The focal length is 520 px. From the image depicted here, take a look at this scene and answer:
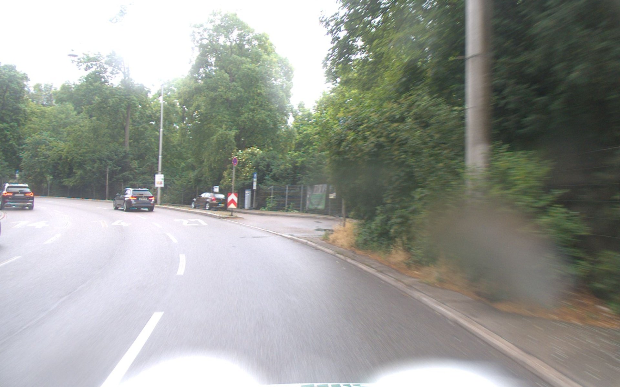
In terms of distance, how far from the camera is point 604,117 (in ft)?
27.7

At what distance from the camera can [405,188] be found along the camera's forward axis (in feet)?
38.0

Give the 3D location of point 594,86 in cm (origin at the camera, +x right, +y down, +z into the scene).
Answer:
(395, -139, 736)

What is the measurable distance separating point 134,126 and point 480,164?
230 ft

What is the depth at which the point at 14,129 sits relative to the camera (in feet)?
259

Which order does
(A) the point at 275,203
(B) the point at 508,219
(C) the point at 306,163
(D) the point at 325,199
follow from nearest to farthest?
(B) the point at 508,219 → (D) the point at 325,199 → (C) the point at 306,163 → (A) the point at 275,203

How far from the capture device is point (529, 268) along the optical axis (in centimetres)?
668

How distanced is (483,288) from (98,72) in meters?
60.6

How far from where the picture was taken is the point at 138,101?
6274 centimetres

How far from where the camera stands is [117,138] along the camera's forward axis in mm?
71445

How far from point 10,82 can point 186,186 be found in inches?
1467

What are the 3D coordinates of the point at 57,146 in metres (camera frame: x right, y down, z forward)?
(-31.02, -5.02, 62.83)

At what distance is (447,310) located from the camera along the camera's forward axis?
663 centimetres

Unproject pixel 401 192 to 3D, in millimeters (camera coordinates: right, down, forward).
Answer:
(1935, 42, 11674)

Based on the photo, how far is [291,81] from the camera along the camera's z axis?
184ft

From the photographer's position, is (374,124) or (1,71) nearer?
(374,124)

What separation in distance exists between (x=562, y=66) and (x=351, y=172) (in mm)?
6514

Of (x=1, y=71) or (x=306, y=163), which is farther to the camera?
(x=1, y=71)

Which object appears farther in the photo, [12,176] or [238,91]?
[12,176]

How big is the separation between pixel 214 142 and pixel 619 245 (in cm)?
4229

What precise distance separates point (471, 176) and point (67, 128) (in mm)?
80576

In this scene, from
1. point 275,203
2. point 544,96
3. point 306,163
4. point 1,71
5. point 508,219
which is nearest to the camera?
point 508,219

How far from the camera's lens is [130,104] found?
60984mm
